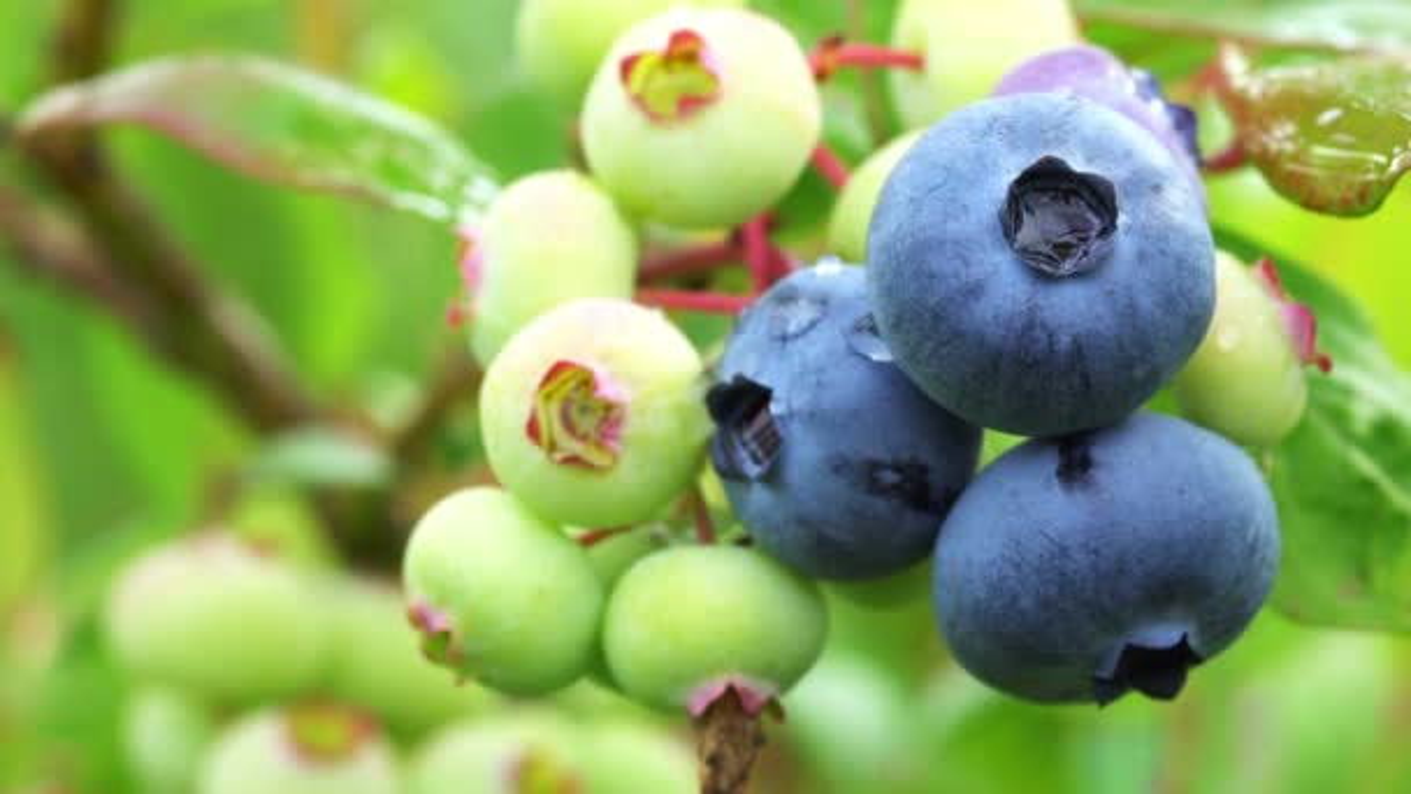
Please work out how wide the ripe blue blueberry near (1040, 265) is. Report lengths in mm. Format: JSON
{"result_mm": 15}
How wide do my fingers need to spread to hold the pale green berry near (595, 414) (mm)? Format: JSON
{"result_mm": 11}
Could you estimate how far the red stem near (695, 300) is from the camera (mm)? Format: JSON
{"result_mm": 154}
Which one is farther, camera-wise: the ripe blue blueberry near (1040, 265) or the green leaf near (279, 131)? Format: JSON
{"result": "green leaf"}
